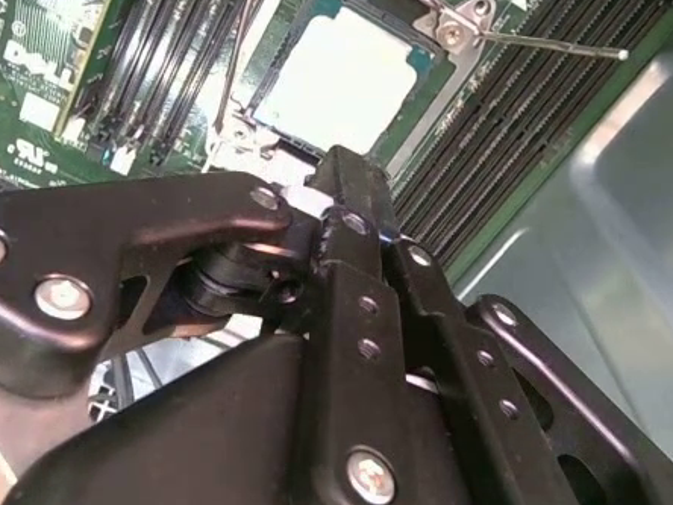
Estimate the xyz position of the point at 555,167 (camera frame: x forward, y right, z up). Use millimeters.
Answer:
(238, 86, 34)

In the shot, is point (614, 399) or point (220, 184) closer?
point (220, 184)

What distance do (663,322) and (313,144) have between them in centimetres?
12.9

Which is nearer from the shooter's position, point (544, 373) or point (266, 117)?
point (544, 373)

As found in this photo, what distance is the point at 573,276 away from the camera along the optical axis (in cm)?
20.8

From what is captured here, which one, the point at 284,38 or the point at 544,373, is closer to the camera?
the point at 544,373

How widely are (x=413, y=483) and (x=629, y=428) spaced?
0.195 feet

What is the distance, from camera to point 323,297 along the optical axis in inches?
3.56

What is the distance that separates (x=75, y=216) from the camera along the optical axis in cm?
8.1

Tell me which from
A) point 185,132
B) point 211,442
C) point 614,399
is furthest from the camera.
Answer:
point 185,132

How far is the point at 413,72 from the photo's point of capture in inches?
8.21

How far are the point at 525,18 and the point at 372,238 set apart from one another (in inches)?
5.09

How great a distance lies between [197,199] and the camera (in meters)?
0.10

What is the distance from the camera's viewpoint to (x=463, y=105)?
8.81 inches

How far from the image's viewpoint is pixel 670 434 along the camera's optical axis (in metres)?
0.15

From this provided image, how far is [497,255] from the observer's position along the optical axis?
254mm

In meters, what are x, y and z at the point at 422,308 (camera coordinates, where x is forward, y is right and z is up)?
(0.108, 0.015, -0.010)

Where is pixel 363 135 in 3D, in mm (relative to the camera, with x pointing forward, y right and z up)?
(222, 10, 43)

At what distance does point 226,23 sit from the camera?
0.20 m

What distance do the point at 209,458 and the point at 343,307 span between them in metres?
0.03

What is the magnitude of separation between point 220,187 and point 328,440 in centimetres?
5.7

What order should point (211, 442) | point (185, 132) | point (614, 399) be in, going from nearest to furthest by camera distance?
point (211, 442) → point (614, 399) → point (185, 132)

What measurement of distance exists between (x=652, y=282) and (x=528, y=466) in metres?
0.12
